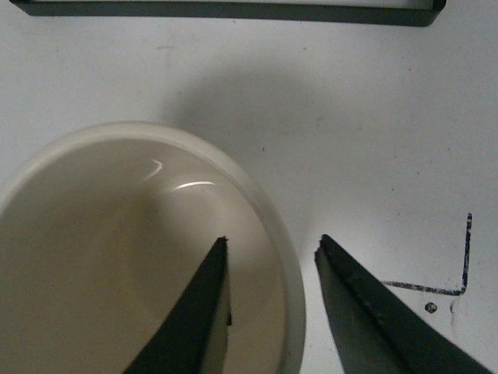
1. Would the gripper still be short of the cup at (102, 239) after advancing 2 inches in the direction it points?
No.
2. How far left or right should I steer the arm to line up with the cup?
Probably 2.4 inches to the left.
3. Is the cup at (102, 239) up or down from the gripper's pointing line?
It's down.
